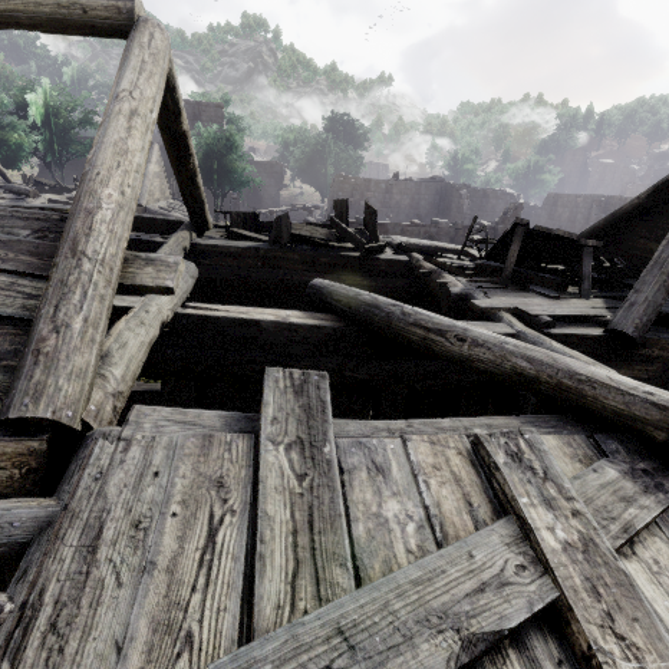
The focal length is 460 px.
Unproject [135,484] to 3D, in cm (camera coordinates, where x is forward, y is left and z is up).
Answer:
(262, 113, -86)

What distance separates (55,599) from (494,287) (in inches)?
285

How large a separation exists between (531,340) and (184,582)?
4782mm

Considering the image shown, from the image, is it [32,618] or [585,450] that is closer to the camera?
[32,618]

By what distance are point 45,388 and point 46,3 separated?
16.5ft

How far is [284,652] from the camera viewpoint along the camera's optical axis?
1874 mm

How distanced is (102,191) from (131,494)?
2.62 meters

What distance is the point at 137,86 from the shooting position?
4.88 m

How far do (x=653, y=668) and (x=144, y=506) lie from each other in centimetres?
261

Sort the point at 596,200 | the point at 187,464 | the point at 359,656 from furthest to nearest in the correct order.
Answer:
the point at 596,200, the point at 187,464, the point at 359,656

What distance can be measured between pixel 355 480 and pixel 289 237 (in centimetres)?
660

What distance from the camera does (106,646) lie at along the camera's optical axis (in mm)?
1916

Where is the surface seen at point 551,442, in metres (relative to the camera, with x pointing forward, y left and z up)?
(3.37, -1.64, -0.82)

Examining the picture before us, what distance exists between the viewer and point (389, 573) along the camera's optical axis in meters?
2.32

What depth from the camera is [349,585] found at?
2.18 metres

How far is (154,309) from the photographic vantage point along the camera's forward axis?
16.7 ft

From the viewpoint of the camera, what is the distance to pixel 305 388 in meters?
3.36

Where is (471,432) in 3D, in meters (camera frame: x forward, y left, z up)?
(3.45, -1.06, -0.76)

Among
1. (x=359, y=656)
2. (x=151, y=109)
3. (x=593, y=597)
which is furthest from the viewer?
(x=151, y=109)

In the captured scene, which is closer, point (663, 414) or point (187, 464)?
point (187, 464)

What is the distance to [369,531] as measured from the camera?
2.52 meters

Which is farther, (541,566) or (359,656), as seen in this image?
(541,566)

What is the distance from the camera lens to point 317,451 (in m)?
2.88
